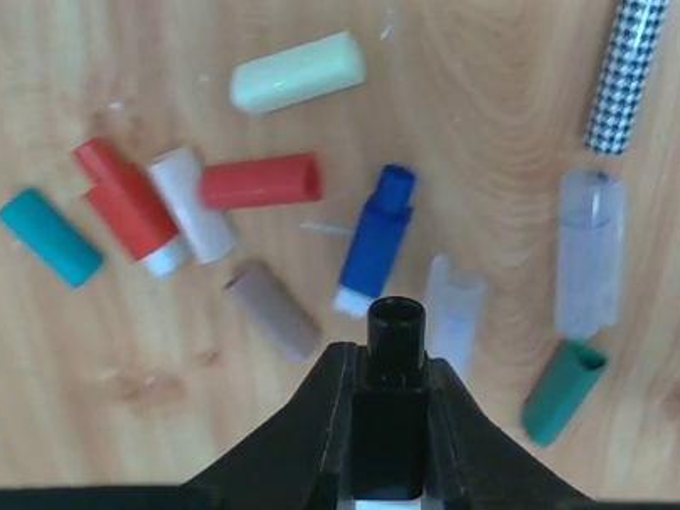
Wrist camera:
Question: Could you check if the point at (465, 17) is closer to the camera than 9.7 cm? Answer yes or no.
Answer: no

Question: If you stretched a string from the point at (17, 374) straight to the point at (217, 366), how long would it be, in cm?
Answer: 7.9 cm

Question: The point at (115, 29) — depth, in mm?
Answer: 190 mm

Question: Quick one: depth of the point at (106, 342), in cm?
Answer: 24.1 cm

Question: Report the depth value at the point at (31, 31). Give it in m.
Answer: 0.197 m

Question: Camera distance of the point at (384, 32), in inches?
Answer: 6.7 in

